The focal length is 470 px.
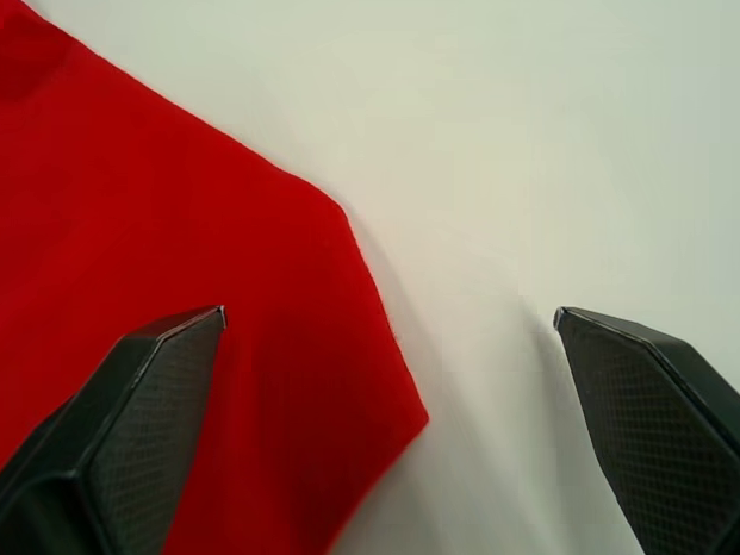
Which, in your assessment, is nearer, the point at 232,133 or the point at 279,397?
the point at 279,397

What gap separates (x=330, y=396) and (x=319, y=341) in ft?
0.042

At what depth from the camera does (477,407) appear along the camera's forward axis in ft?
0.345

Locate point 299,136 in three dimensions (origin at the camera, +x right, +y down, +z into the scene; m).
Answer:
(-0.022, -0.044, 0.145)

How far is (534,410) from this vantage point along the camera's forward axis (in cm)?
10.3

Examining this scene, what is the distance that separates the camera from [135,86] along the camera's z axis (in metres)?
0.161

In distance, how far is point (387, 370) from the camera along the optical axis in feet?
0.346

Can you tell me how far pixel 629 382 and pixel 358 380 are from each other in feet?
0.175

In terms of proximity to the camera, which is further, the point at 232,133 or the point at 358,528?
the point at 232,133

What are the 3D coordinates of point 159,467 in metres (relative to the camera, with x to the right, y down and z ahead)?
(-0.031, 0.028, 0.068)

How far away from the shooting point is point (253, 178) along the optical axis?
0.134 metres

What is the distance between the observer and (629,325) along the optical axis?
82 mm

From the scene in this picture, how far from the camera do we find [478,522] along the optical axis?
96mm

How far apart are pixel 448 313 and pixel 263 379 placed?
46mm

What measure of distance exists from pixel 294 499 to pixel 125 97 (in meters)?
0.144

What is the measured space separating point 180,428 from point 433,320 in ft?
0.203

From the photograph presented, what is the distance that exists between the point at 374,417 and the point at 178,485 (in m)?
0.041

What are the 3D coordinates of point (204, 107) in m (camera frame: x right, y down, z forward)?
(-0.056, -0.058, 0.157)

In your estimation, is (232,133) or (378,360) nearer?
(378,360)

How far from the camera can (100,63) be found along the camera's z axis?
16.6cm

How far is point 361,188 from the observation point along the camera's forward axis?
13.3cm
